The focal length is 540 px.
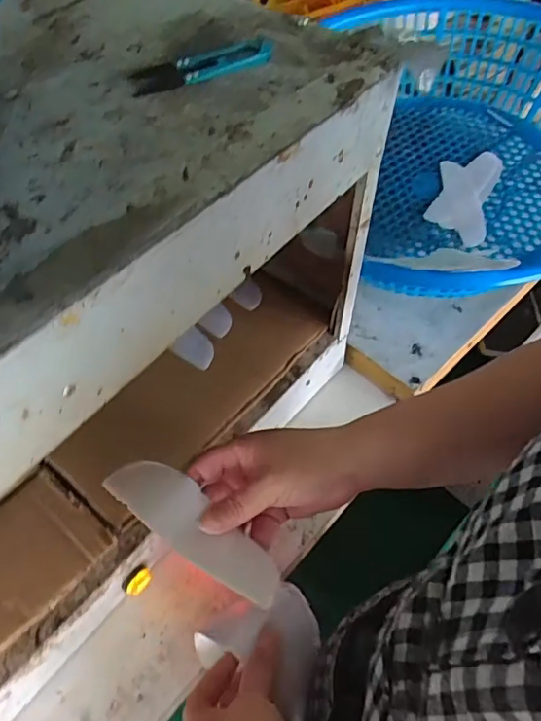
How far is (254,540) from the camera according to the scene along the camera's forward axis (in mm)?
367

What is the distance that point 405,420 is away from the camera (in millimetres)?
384

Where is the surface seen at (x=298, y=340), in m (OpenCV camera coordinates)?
(0.032, -0.024, 0.642)

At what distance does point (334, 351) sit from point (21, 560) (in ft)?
1.250

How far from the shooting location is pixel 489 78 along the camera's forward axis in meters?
0.840

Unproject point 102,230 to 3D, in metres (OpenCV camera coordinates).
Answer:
(-0.088, -0.068, 0.285)

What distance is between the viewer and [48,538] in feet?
1.594

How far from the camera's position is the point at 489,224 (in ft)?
2.422

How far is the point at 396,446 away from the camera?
1.223 ft

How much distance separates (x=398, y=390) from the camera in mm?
651

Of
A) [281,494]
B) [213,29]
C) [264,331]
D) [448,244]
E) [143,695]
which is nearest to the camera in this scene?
[281,494]

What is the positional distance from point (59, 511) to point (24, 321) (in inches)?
12.18

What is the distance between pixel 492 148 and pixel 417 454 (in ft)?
2.032

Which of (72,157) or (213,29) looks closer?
(72,157)

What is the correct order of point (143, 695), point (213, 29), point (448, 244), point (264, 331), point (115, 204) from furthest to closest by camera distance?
point (448, 244) > point (264, 331) > point (143, 695) > point (213, 29) > point (115, 204)

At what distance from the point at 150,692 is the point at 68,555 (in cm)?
15.0

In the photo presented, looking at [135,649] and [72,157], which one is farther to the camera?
[135,649]

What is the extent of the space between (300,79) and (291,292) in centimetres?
29.5

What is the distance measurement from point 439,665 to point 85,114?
0.359m

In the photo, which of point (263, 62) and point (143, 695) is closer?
point (263, 62)

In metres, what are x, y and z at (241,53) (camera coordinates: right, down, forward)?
(-0.020, -0.212, 0.376)

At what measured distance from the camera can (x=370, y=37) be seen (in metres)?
0.402

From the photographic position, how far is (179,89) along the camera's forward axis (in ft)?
1.166
